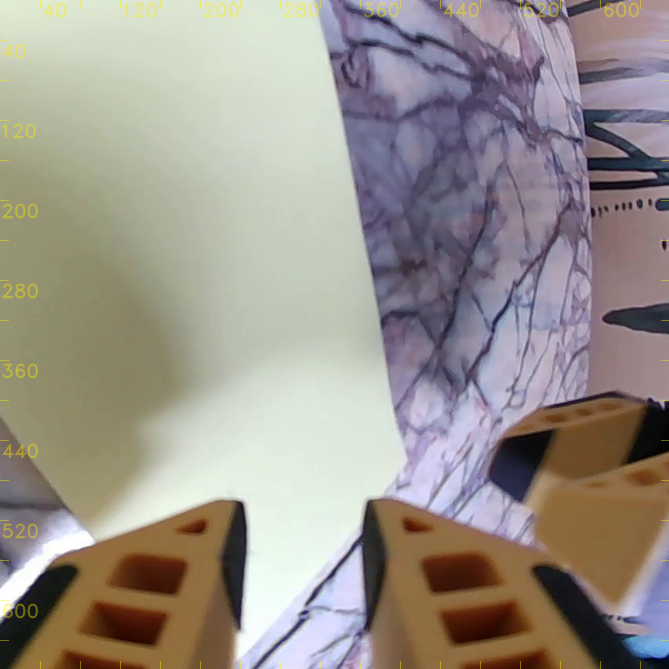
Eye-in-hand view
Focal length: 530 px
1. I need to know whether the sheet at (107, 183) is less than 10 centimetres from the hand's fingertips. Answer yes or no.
yes
